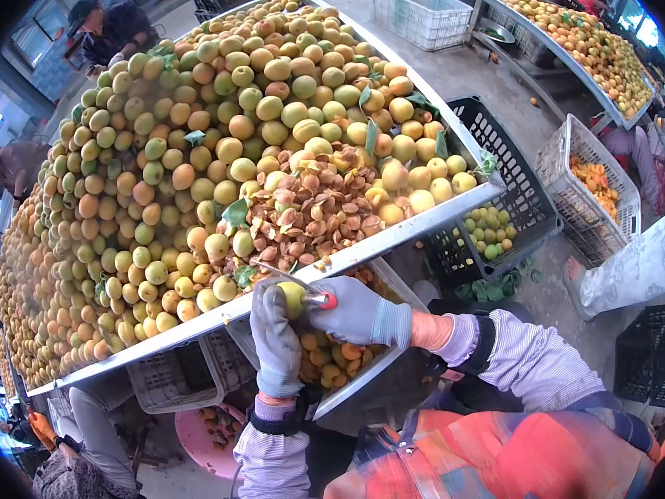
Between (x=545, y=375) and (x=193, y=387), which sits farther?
(x=193, y=387)

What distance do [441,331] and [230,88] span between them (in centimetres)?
48.3

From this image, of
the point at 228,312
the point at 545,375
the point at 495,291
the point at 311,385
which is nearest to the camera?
the point at 545,375

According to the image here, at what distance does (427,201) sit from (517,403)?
0.32 metres

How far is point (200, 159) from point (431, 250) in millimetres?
694

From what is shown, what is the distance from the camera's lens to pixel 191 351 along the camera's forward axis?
75.4 cm

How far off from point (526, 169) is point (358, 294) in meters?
0.66

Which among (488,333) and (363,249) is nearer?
(488,333)

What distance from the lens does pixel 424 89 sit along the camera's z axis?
0.39 m

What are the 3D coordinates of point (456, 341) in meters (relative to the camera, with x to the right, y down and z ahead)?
(0.131, 0.097, 0.235)

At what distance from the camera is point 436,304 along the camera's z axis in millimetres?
708

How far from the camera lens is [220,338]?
633 mm

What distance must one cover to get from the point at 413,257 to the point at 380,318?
601mm

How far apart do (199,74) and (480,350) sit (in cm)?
58.5

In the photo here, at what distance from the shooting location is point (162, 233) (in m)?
0.43

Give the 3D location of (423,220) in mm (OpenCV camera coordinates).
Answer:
(125, -40, 336)

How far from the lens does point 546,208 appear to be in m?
0.53

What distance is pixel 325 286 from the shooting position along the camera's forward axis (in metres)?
0.28

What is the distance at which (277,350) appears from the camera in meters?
0.25

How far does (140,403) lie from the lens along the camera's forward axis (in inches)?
19.29

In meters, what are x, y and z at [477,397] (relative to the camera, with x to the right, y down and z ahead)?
(0.245, 0.252, 0.330)

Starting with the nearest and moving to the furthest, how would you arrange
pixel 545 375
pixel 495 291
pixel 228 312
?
pixel 545 375, pixel 228 312, pixel 495 291
